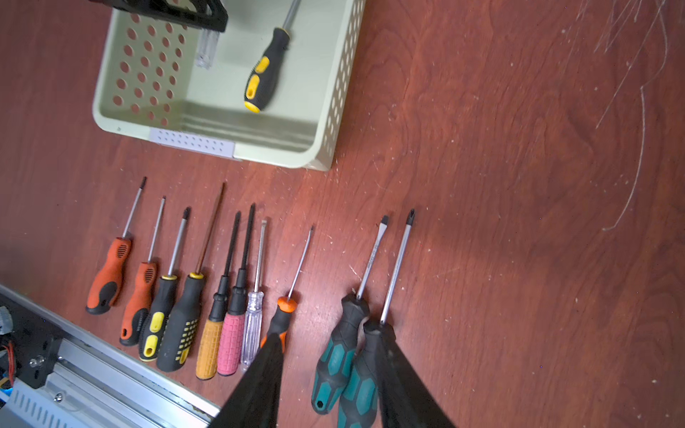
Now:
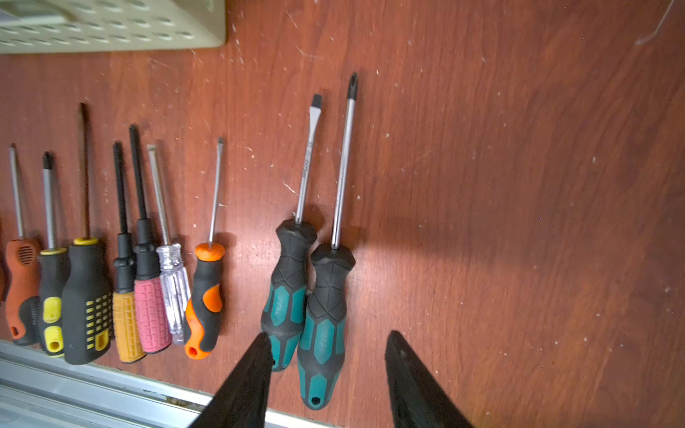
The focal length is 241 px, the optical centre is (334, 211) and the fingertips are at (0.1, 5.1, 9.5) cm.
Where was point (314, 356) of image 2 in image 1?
[355, 407]
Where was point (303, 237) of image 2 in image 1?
[362, 311]
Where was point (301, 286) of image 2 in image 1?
[353, 348]
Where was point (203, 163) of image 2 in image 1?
[294, 239]
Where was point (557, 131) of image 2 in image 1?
[549, 274]
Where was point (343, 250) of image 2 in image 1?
[388, 327]
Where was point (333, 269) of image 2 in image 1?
[381, 340]
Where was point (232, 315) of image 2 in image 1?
[288, 358]
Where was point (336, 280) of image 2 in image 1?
[381, 349]
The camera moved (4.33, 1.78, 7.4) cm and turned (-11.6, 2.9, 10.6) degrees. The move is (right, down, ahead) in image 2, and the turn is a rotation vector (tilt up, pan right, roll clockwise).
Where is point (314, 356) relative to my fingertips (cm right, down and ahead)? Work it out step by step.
Same point in image 1: (355, 407)
Lens distortion: small
Corrected for the turn = (355, 407) rotated by (11.6, -2.9, -10.6) degrees = (368, 331)
Parallax in x = 368 - 314 = 54 px
Pixels from centre = 368 - 334 = 34 px
Depth = (focal length × move right - pixels from centre × move ahead) / parallax = (241 × 4.33 - 34 × 7.4) / 54 = (1043.53 - 251.6) / 54 = 791.93 / 54 = 14.7 cm
Right of the camera ≈ -1.2 cm
Down from the camera ≈ 8.3 cm
Offset = (right, down, depth) - fingertips = (-1.2, 8.3, 14.7) - (0.1, 5.1, 9.5) = (-1.3, 3.2, 5.2) cm
Would closing now pinch that exact spot? no
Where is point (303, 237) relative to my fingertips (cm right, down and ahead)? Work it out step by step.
Same point in image 1: (362, 311)
Lens distortion: small
Corrected for the turn = (362, 311) rotated by (11.6, -2.9, -10.6) degrees = (361, 252)
Parallax in x = 361 - 303 = 58 px
Pixels from centre = 361 - 334 = 27 px
Depth = (focal length × move right - pixels from centre × move ahead) / parallax = (241 × 4.33 - 27 × 7.4) / 58 = (1043.53 - 199.8) / 58 = 843.73 / 58 = 14.5 cm
Right of the camera ≈ -1.9 cm
Down from the camera ≈ 1.4 cm
Offset = (right, down, depth) - fingertips = (-1.9, 1.4, 14.5) - (0.1, 5.1, 9.5) = (-2.0, -3.7, 5.0) cm
Would closing now pinch that exact spot? no
